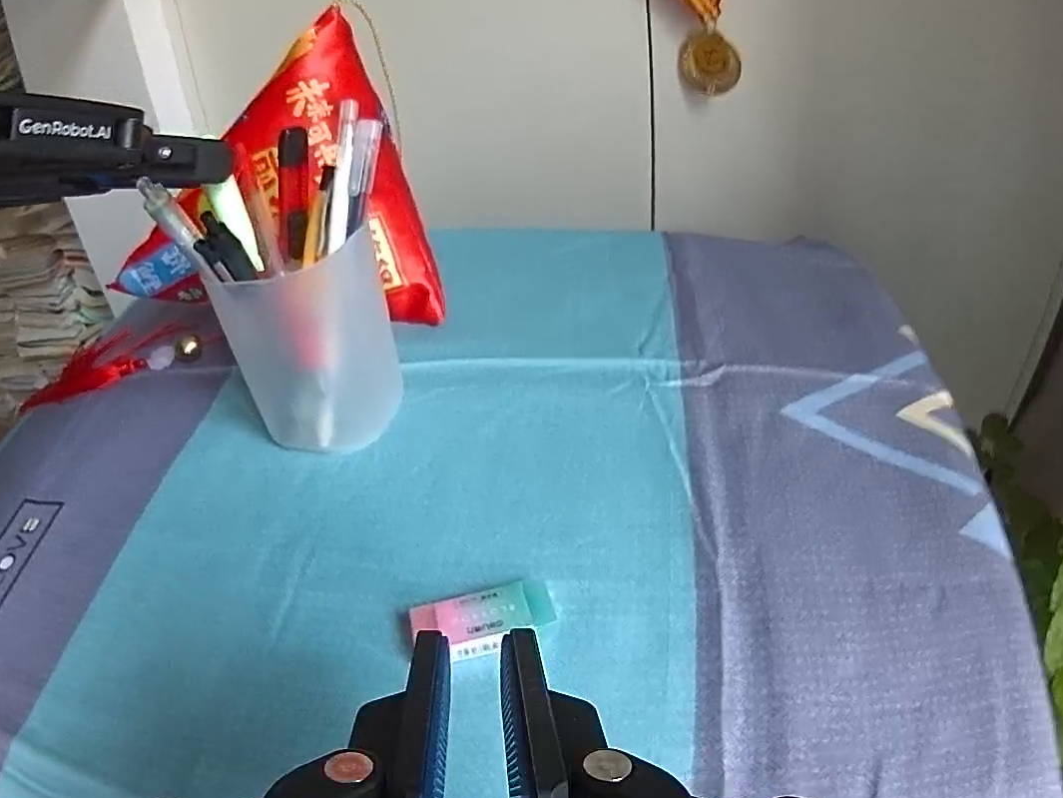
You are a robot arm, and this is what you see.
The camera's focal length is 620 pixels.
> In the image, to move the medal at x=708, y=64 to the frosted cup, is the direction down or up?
Down.
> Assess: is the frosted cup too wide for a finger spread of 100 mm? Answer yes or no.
No.
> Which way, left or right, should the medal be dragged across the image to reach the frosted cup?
Left.
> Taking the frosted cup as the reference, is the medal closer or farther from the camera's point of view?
Farther.
